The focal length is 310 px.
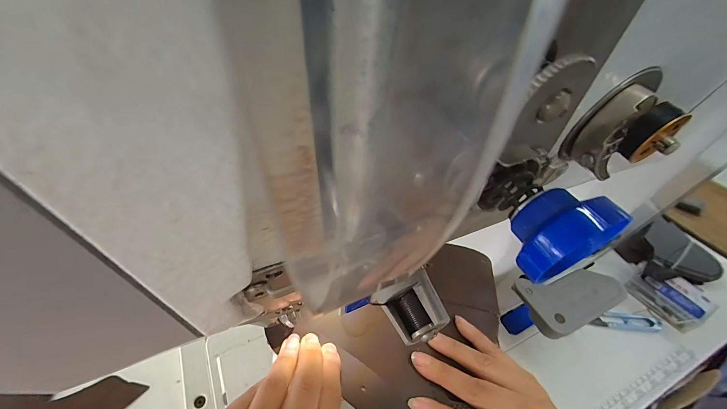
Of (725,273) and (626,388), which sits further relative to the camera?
(725,273)

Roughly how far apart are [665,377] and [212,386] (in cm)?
54.0

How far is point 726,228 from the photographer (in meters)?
0.53

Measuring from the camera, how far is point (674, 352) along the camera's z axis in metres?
0.39

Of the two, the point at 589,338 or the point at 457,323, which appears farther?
the point at 589,338

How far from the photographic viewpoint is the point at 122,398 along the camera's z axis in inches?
14.04

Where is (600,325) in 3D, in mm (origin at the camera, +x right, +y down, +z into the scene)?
(318, 162, 417)

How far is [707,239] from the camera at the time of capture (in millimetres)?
518

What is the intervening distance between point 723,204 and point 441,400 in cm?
68.4

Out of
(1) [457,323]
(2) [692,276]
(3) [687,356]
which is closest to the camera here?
(1) [457,323]

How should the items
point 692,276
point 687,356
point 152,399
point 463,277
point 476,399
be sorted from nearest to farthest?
point 476,399 < point 463,277 < point 152,399 < point 687,356 < point 692,276

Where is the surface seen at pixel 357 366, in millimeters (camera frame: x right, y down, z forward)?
(-4, 110, 211)

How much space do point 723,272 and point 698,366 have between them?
186 millimetres

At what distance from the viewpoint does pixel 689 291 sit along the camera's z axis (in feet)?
1.38

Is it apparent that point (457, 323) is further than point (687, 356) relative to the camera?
No

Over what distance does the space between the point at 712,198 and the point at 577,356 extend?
43.4cm

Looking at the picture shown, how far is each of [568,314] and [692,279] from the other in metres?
0.30

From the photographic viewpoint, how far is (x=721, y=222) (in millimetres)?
532

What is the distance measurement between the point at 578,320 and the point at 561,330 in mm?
23

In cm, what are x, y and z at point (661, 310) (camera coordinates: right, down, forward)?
(40.7, 14.6, 42.5)

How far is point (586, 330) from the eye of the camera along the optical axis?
1.341 ft

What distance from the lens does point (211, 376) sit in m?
0.36

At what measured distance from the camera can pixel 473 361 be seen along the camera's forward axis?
219mm
